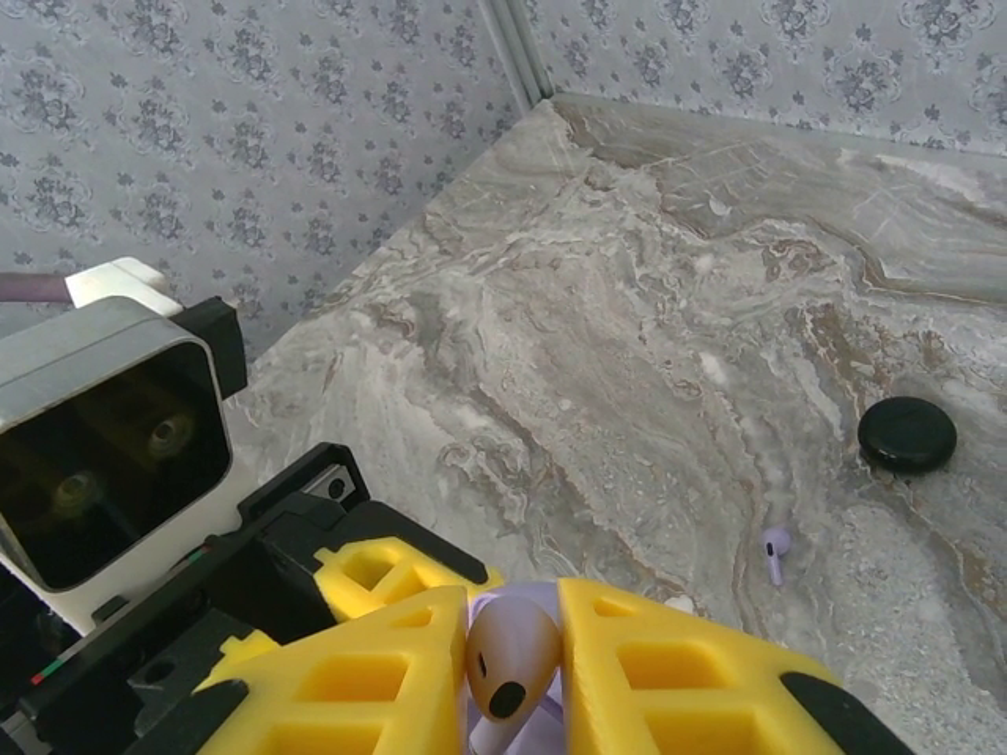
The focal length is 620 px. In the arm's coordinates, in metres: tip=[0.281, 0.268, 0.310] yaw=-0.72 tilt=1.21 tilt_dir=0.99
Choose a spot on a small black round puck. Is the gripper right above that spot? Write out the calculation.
Small black round puck: at (905, 433)
Going straight down, the gripper lands at: (512, 610)
Gap right in the image ≈ 0.147 m
Gap up in the image ≈ 0.174 m
Image right, in the arm's axes = (cos(yaw), sin(yaw)) = (cos(-0.72), sin(-0.72)) = (0.752, -0.659)
Image up, in the arm's axes = (-sin(yaw), cos(yaw)) = (0.659, 0.752)
Move = gap right × image right + gap up × image up = 0.147 × (0.752, -0.659) + 0.174 × (0.659, 0.752) = (0.225, 0.034) m
Target = tip + move = (0.281, 0.268) + (0.225, 0.034) = (0.506, 0.302) m
Length of the move = √(0.225² + 0.034²) = 0.228 m
Lined up (within 0.02 m)? 0.228 ≥ 0.02, so no
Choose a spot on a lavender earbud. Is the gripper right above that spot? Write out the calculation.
Lavender earbud: at (512, 653)
Going straight down, the gripper lands at: (512, 610)
Gap right in the image ≈ 0.002 m
Gap up in the image ≈ -0.009 m
Image right, in the arm's axes = (cos(yaw), sin(yaw)) = (cos(-0.72), sin(-0.72)) = (0.752, -0.659)
Image up, in the arm's axes = (-sin(yaw), cos(yaw)) = (0.659, 0.752)
Move = gap right × image right + gap up × image up = 0.002 × (0.752, -0.659) + (-0.009) × (0.659, 0.752) = (-0.004, -0.008) m
Target = tip + move = (0.281, 0.268) + (-0.004, -0.008) = (0.277, 0.260) m
Length of the move = √((-0.004)² + (-0.008)²) = 0.009 m
Lined up (within 0.02 m)? 0.009 < 0.02, so yes
